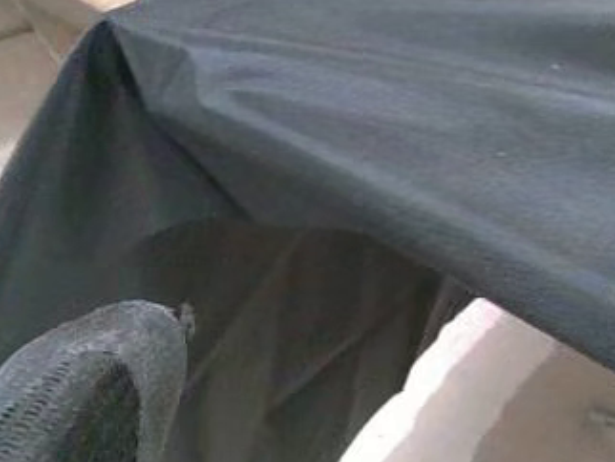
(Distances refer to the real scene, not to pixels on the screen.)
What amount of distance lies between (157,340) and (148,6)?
156 mm

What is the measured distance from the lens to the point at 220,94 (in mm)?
196

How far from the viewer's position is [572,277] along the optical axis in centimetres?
15.4

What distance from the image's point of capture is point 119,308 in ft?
0.302

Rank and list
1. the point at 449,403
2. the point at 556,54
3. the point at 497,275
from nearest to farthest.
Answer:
the point at 497,275, the point at 556,54, the point at 449,403

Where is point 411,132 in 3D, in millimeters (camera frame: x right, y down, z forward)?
(26, -24, 188)

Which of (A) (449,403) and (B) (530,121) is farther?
(A) (449,403)

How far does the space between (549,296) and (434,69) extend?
0.084 metres

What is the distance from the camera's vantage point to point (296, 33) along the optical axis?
8.64 inches

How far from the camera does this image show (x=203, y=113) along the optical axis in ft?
0.646

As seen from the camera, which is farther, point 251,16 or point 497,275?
point 251,16

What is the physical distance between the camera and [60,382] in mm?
74

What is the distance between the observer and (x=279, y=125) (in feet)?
0.614

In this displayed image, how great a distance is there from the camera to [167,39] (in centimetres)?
21.0

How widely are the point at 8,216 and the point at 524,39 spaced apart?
164mm

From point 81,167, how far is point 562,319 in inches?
5.87

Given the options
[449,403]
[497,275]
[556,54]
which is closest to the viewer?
[497,275]

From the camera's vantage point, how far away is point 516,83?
20.8cm

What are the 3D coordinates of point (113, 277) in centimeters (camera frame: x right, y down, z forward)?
(-6.3, 1.5, 25.7)

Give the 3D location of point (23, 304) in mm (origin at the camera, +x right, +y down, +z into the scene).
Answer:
(-90, 24, 253)

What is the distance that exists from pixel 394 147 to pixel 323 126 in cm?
1.8
